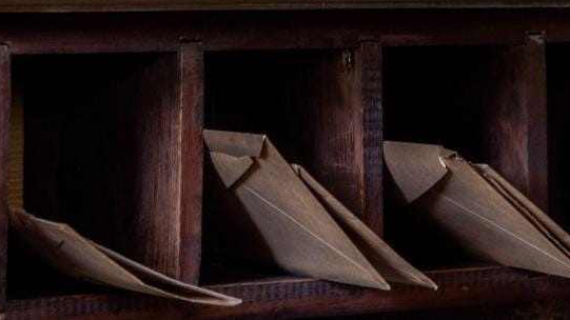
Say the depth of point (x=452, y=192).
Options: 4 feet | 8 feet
4 feet
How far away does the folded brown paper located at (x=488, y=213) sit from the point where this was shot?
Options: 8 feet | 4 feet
4 feet
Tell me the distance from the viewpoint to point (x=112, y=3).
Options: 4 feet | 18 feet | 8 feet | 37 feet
4 feet
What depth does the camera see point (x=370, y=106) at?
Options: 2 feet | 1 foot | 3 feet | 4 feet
4 feet
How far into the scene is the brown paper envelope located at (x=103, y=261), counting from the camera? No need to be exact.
4 feet
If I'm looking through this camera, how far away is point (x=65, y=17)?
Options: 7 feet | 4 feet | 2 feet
4 feet
